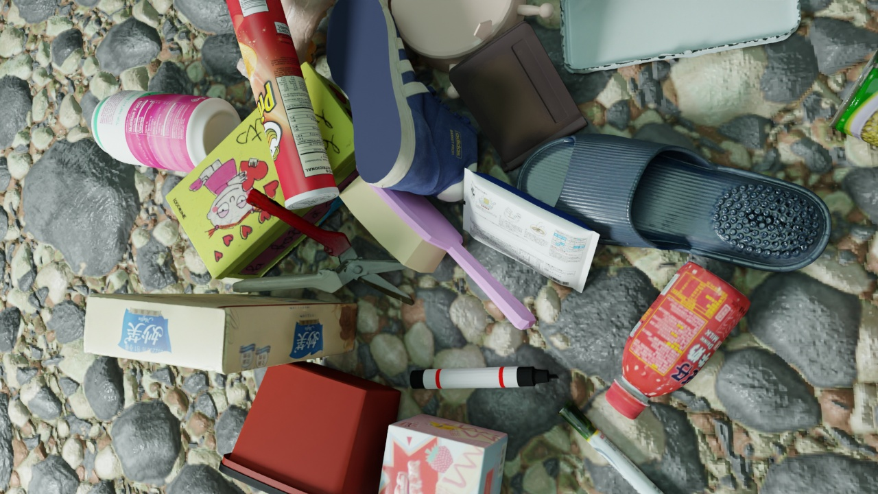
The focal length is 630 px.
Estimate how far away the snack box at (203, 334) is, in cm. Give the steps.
Edge pixels: (83, 334), (355, 334)
Real span across the view: about 26.1 cm
Span in pixels = 355 - 83 = 272 px
Distance from the camera = focal length * real span / span in pixels = 630 * 26.1 / 272 = 60.5 cm
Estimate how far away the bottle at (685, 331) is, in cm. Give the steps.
Edge pixels: (721, 279), (618, 412)
Real span across the view: about 14.1 cm
Span in pixels = sqrt((721 - 618)^2 + (412 - 279)^2) = 168 px
Distance from the camera = focal length * real span / span in pixels = 630 * 14.1 / 168 = 52.9 cm
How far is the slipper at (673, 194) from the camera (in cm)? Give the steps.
Edge pixels: (518, 173), (830, 228)
Real span across the view: about 26.9 cm
Span in pixels = sqrt((830 - 518)^2 + (228 - 173)^2) = 317 px
Distance from the camera = focal length * real span / span in pixels = 630 * 26.9 / 317 = 53.5 cm
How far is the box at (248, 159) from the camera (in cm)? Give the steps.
Edge pixels: (195, 250), (347, 101)
Real span across the view: about 22.9 cm
Span in pixels = sqrt((347 - 195)^2 + (250 - 101)^2) = 213 px
Distance from the camera = focal length * real span / span in pixels = 630 * 22.9 / 213 = 67.7 cm
